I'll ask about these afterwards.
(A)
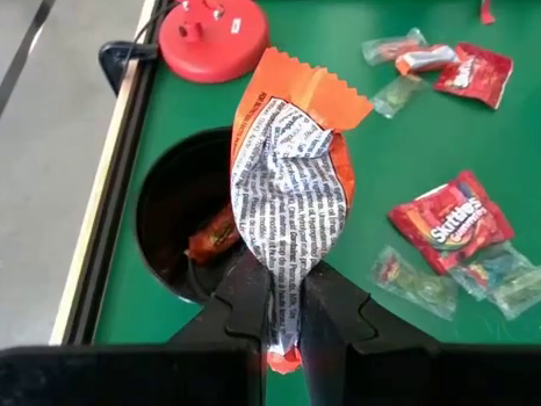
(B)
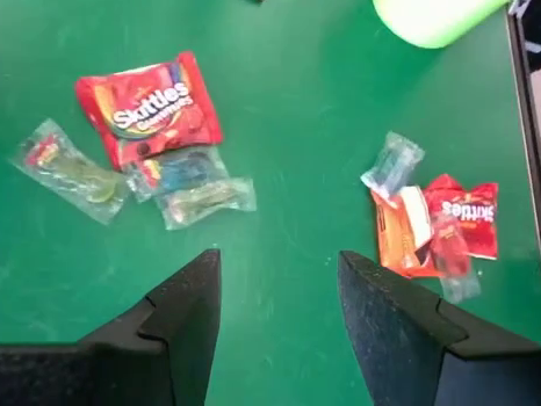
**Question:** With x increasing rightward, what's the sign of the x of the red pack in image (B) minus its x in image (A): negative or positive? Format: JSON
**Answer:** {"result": "negative"}

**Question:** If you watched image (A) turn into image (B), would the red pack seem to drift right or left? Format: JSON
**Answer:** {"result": "left"}

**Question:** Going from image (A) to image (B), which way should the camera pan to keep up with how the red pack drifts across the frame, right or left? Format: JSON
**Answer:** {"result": "left"}

